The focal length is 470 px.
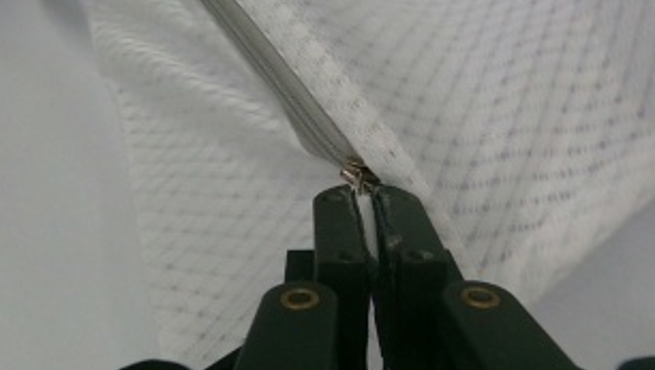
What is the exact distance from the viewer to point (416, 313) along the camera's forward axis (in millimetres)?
75

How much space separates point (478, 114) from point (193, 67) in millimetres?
104

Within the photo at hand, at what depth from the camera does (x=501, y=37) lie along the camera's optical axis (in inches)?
5.80

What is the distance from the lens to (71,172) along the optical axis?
19.6cm

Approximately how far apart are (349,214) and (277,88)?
6.4 cm

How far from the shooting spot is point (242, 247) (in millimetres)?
143

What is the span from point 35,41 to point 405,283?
9.82 inches

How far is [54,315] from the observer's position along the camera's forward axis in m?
0.168

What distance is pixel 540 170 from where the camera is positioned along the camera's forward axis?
4.36 inches

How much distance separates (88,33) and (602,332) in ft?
0.798

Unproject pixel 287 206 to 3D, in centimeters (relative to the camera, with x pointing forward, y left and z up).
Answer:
(14.1, 1.2, -0.7)

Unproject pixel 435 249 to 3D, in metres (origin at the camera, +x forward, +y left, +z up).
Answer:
(0.076, -0.018, -0.011)

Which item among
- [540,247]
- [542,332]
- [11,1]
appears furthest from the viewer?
[11,1]

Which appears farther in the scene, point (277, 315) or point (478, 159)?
point (478, 159)

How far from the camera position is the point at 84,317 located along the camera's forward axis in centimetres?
16.4

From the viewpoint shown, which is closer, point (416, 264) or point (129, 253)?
point (416, 264)

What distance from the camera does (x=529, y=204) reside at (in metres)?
0.106

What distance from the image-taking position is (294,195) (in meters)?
0.142

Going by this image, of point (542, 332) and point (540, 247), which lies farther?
point (540, 247)

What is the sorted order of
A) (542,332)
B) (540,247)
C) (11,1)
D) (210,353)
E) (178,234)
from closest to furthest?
(542,332), (540,247), (210,353), (178,234), (11,1)

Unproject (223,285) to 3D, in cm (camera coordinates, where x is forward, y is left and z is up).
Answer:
(14.0, 3.1, -3.1)

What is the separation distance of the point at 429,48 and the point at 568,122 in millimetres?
49

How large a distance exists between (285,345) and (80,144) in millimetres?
178
